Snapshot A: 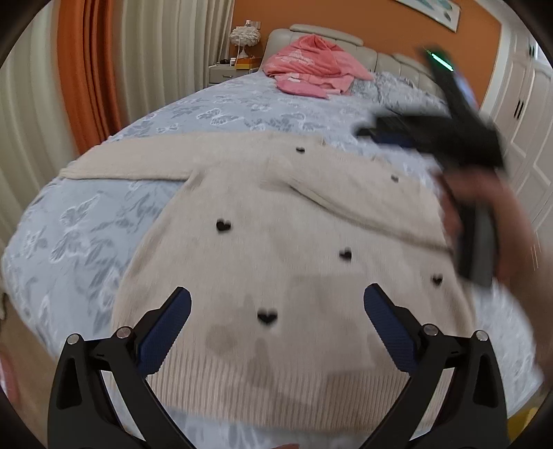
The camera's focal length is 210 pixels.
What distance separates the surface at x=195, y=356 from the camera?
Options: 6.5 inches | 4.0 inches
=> 6.5 inches
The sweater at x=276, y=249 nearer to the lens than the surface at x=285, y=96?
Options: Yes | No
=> Yes
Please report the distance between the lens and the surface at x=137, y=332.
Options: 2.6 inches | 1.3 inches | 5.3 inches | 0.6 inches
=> 2.6 inches
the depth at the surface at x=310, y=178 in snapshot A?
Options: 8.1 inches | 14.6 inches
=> 14.6 inches
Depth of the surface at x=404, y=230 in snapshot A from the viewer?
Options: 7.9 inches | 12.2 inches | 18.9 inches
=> 12.2 inches
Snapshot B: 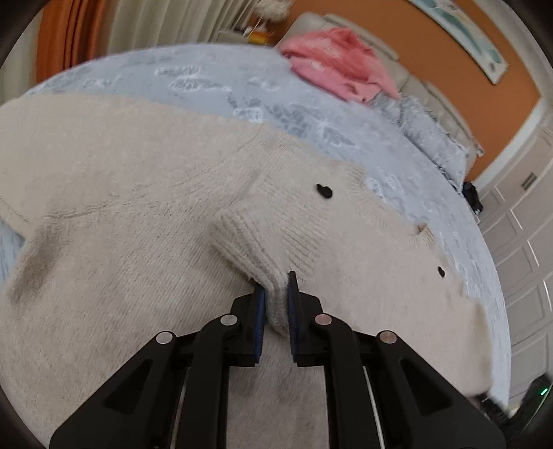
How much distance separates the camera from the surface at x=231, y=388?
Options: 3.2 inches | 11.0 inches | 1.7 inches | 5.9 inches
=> 3.2 inches
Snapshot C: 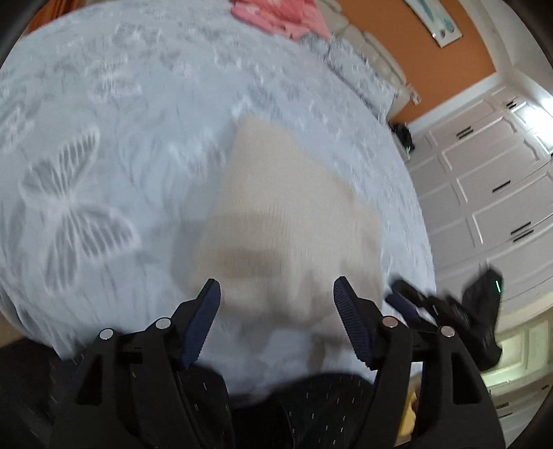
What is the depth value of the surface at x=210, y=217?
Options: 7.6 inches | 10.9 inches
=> 7.6 inches
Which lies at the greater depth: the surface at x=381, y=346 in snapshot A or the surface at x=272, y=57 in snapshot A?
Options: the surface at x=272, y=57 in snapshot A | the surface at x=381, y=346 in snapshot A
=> the surface at x=272, y=57 in snapshot A
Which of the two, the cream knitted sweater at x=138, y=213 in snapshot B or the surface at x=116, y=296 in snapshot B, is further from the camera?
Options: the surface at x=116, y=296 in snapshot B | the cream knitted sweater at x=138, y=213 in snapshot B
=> the cream knitted sweater at x=138, y=213 in snapshot B
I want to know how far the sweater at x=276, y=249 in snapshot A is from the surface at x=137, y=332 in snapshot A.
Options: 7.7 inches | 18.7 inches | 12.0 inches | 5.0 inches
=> 7.7 inches
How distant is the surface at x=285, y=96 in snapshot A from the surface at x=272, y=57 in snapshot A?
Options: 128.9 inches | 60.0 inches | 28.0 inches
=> 28.0 inches
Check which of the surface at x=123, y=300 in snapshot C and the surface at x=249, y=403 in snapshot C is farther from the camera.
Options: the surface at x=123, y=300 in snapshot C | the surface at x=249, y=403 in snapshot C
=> the surface at x=249, y=403 in snapshot C
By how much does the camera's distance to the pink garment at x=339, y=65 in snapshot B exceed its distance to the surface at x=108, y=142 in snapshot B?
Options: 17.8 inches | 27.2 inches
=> 27.2 inches
